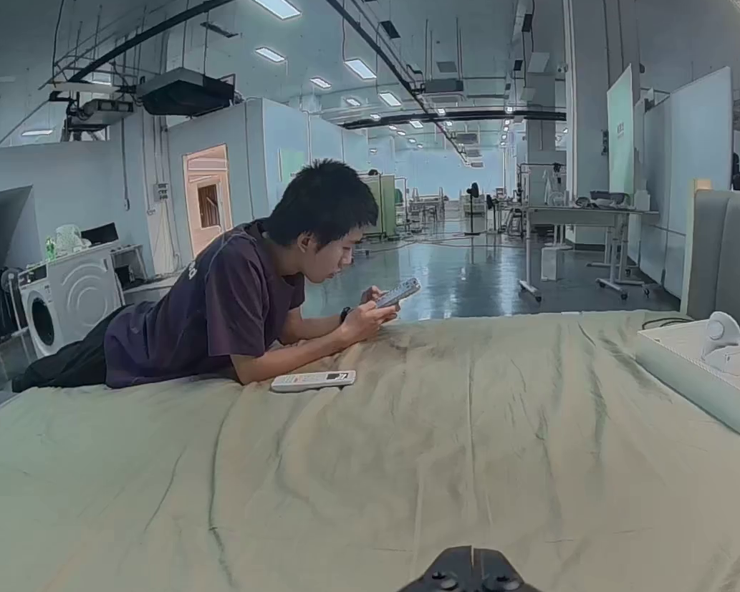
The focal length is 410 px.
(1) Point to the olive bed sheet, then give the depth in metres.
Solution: (x=375, y=503), 0.398 m
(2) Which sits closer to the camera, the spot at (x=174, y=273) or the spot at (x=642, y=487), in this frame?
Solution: the spot at (x=642, y=487)
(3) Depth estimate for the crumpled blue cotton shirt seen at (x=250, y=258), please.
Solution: This image doesn't seem to have a crumpled blue cotton shirt in it.
